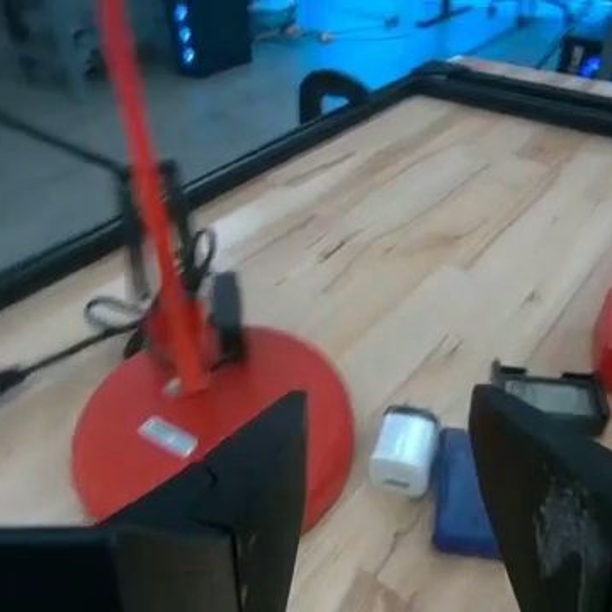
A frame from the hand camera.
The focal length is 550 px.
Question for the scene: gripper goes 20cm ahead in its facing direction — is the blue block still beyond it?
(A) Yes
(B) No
B
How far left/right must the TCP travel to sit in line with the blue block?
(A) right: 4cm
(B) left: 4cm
A
